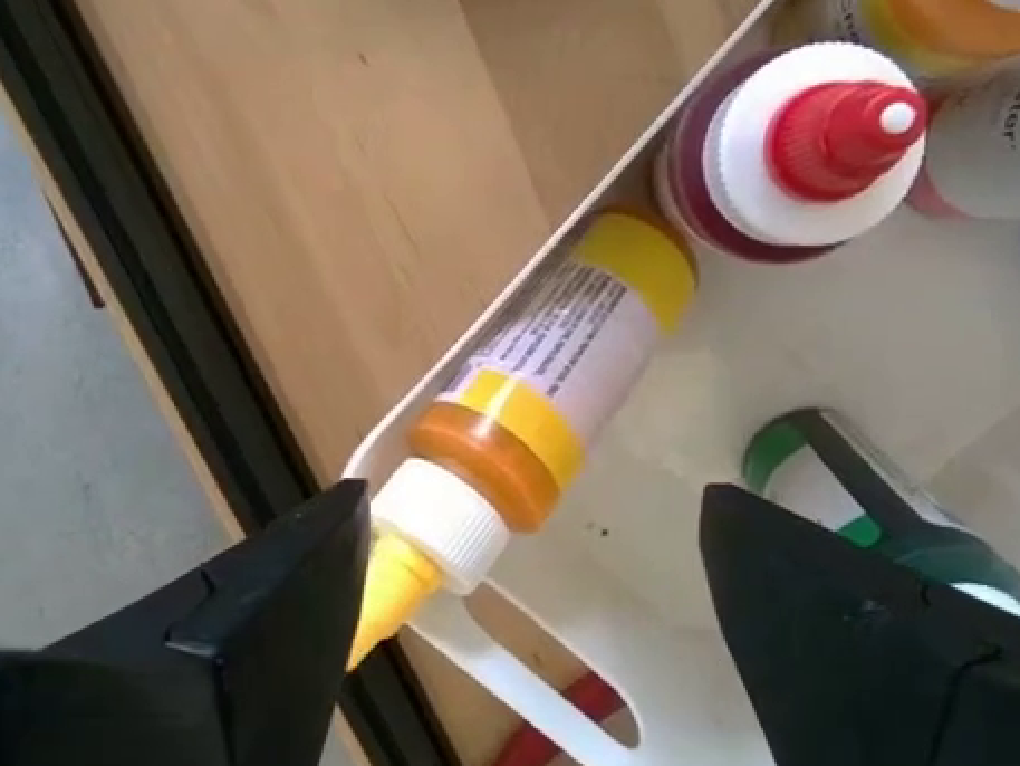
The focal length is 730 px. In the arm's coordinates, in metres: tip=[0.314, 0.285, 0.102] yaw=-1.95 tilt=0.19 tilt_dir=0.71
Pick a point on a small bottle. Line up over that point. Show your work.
Small bottle: at (507, 427)
Going straight down, the gripper lands at: (546, 443)
Error right in the picture ≈ -0.008 m
Error up in the picture ≈ 0.003 m
Picture right, in the arm's axes = (cos(yaw), sin(yaw)) = (cos(-1.95), sin(-1.95)) = (-0.370, -0.929)
Picture up, in the arm's axes = (-sin(yaw), cos(yaw)) = (0.929, -0.370)
Move = error right × picture right + error up × picture up = -0.008 × (-0.370, -0.929) + 0.003 × (0.929, -0.370) = (0.006, 0.006) m
New position = tip + move = (0.314, 0.285) + (0.006, 0.006) = (0.320, 0.291) m
Length of the move = √(0.006² + 0.006²) = 0.008 m
Already lined up (within 0.02 m)? 0.008 < 0.02, so yes
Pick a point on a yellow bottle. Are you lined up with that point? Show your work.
Yellow bottle: at (947, 23)
Going straight down, the gripper lands at: (546, 443)
Error right in the picture ≈ 0.060 m
Error up in the picture ≈ 0.072 m
Picture right, in the arm's axes = (cos(yaw), sin(yaw)) = (cos(-1.95), sin(-1.95)) = (-0.370, -0.929)
Picture up, in the arm's axes = (-sin(yaw), cos(yaw)) = (0.929, -0.370)
Move = error right × picture right + error up × picture up = 0.060 × (-0.370, -0.929) + 0.072 × (0.929, -0.370) = (0.045, -0.082) m
New position = tip + move = (0.314, 0.285) + (0.045, -0.082) = (0.359, 0.203) m
Length of the move = √(0.045² + (-0.082)²) = 0.094 m
Lined up (within 0.02 m)? 0.094 ≥ 0.02, so no
